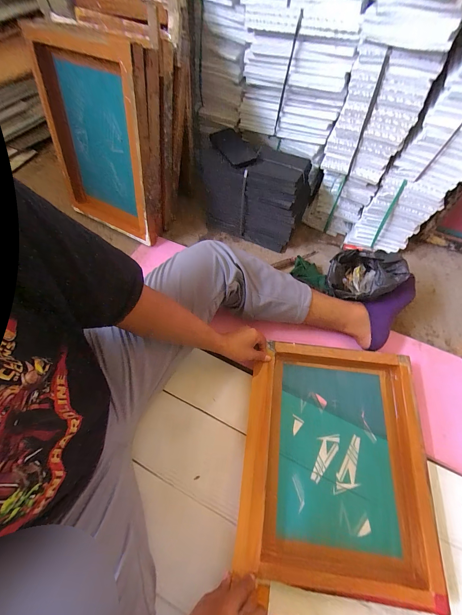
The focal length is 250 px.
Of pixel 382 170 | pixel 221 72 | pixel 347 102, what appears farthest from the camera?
pixel 221 72

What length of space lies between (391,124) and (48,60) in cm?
79.5

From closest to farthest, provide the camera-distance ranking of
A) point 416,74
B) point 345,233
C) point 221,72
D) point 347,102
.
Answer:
point 416,74 → point 347,102 → point 221,72 → point 345,233

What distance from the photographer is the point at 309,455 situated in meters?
0.558

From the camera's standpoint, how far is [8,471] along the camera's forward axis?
24.8cm

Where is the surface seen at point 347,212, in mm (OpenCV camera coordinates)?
(362, -295, 769)

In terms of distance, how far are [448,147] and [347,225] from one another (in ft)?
1.028

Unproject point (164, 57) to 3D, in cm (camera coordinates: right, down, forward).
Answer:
(-14.9, -56.2, 55.9)

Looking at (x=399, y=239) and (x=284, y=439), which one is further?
(x=399, y=239)

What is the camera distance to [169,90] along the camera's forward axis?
2.008ft

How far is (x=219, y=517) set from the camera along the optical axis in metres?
0.506

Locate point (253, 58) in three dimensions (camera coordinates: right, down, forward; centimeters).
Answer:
(5.9, -63.5, 63.2)

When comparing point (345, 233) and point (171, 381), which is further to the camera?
point (345, 233)

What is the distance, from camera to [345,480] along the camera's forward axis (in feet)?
1.748

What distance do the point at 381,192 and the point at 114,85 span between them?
70.0 centimetres

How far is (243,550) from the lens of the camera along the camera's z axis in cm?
46.8

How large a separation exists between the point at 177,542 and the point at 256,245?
0.780 meters

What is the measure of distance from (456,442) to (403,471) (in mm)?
157

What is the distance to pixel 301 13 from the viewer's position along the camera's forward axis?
1.725ft

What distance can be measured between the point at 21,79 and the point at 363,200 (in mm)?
1193

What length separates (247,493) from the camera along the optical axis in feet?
1.718

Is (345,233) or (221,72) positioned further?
(345,233)

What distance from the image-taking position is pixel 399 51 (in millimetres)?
451
